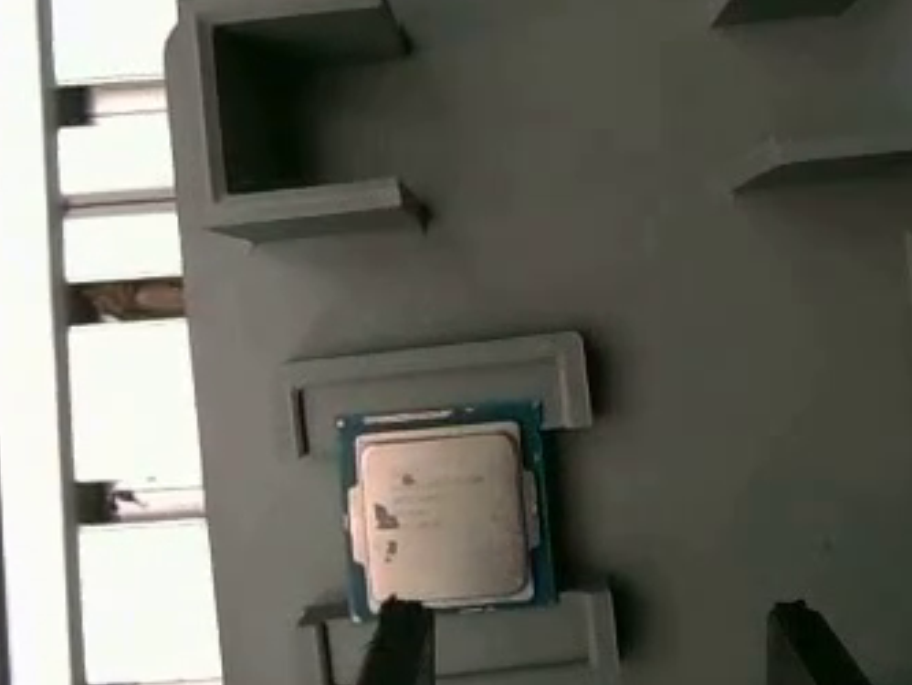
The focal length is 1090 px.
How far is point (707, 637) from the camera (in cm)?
20.8
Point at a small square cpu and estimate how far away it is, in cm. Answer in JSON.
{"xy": [447, 483], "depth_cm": 19.5}
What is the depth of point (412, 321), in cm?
20.9
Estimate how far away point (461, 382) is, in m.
0.200
